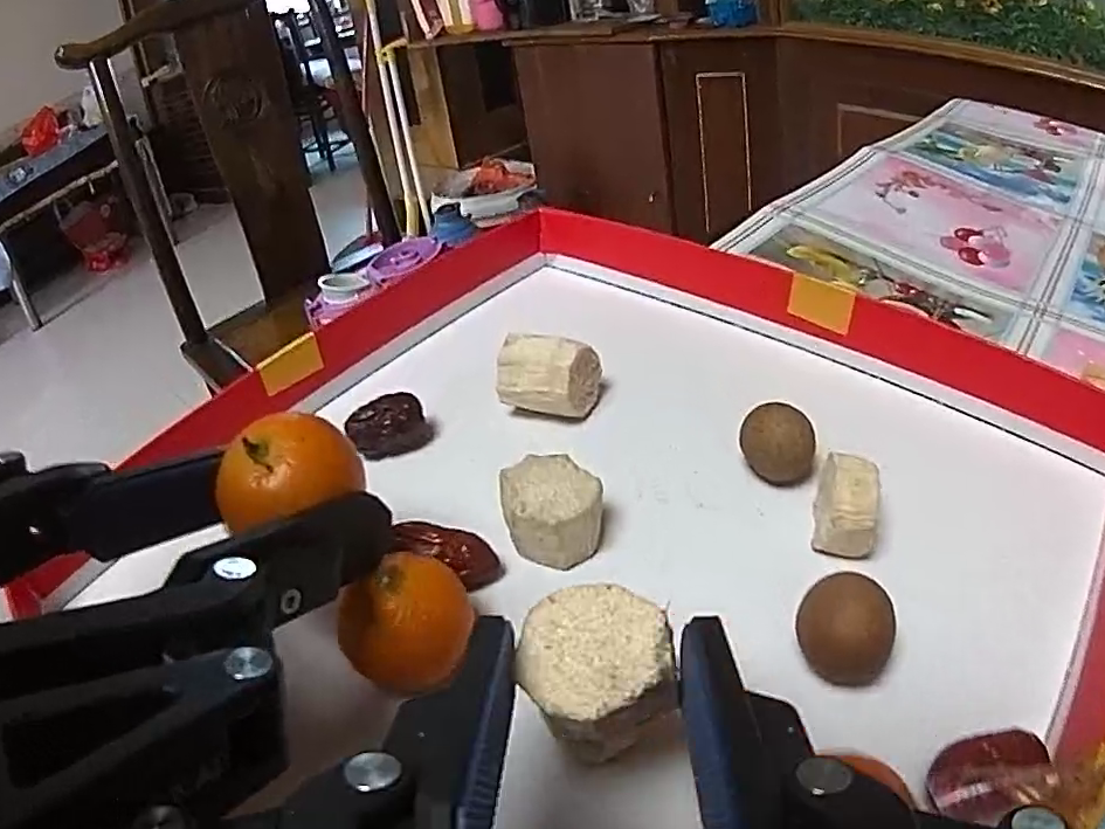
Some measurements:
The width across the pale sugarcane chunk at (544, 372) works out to 3.3 centimetres.
